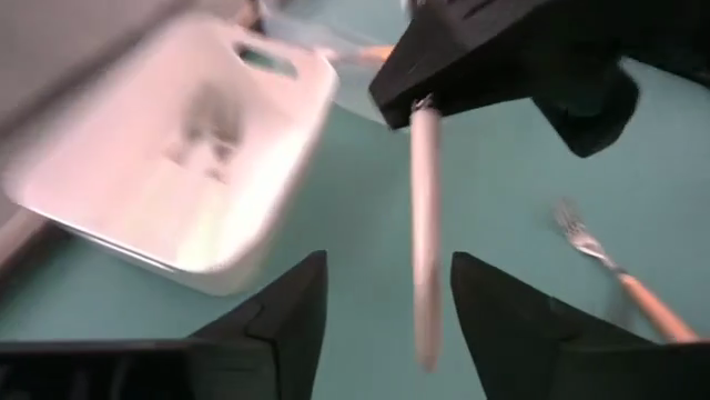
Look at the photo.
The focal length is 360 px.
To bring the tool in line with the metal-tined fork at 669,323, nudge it right.
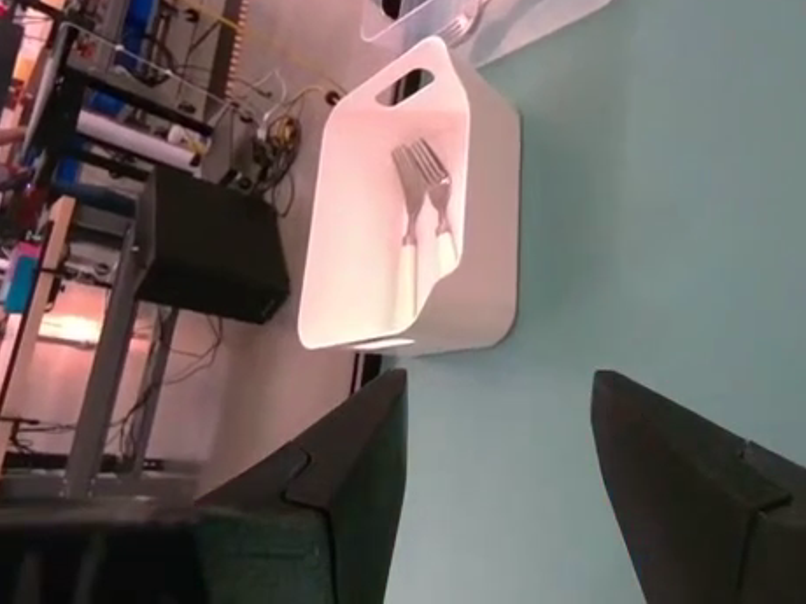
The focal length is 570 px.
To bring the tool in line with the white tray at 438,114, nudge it left.
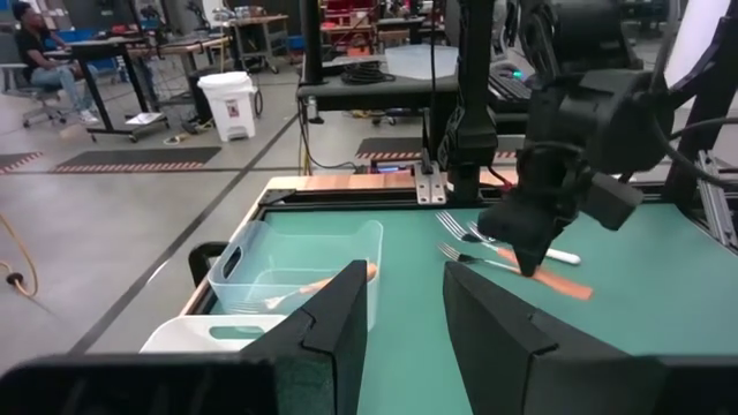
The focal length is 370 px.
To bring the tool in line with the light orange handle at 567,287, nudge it right.
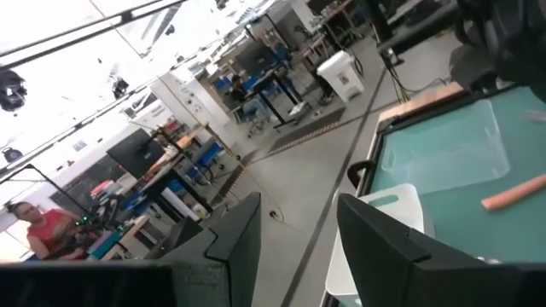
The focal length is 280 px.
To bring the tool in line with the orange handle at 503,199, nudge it right.
